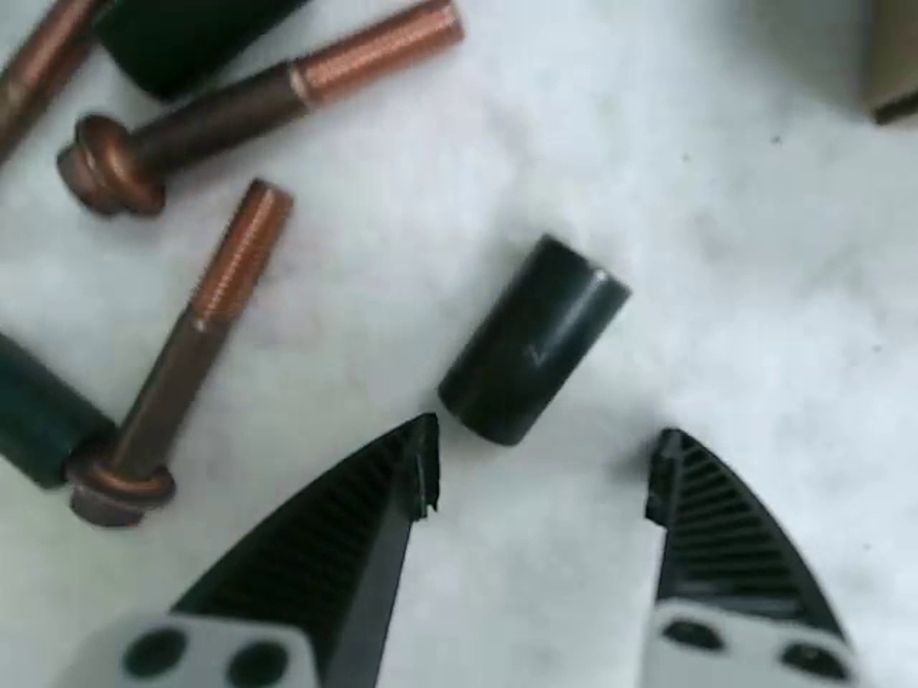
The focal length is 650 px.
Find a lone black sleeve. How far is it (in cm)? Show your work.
Pixel: (532, 338)
Opposite edges: (471, 429), (589, 261)
Apparent span = √((589 - 471)² + (429 - 261)²) = 205 px
True span ≈ 3.8 cm
Distance from the camera = focal length · true span / apparent span = 650 · 3.8 / 205 = 12.0 cm
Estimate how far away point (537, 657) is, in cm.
14.2
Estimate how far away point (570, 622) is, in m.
0.140
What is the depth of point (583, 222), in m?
0.122
